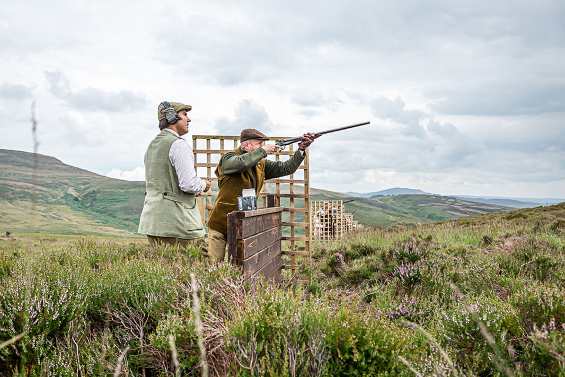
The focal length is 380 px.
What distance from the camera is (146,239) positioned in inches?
164

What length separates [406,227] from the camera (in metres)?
15.8

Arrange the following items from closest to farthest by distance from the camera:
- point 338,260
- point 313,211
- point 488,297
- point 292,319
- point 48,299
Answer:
point 292,319 → point 48,299 → point 488,297 → point 338,260 → point 313,211

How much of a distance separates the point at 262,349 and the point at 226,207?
2.58 m

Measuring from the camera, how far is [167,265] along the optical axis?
10.1ft

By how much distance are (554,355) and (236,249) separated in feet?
7.00

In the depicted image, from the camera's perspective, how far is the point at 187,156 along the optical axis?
11.7ft

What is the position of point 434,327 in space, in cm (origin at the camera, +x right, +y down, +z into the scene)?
(97, 89, 241)

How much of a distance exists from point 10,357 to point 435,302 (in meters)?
3.11

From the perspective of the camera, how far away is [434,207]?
69438mm

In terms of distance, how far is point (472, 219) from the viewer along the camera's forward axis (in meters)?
17.3

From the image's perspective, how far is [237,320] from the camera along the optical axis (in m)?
1.85

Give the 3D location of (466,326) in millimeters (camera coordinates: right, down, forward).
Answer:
(1045, 781, 2141)

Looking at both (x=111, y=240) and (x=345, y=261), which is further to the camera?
(x=345, y=261)

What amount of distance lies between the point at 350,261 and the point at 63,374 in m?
5.12

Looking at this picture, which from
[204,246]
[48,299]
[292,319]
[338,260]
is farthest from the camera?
[338,260]

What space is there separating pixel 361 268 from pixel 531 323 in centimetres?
324

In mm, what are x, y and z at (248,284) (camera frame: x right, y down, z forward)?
(-258, 716, 2820)

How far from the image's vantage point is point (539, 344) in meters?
1.76

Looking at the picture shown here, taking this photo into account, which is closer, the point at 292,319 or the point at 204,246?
the point at 292,319

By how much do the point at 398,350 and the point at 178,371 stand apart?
3.29 feet

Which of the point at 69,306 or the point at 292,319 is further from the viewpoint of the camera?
the point at 69,306

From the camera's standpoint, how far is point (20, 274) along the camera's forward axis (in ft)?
8.26
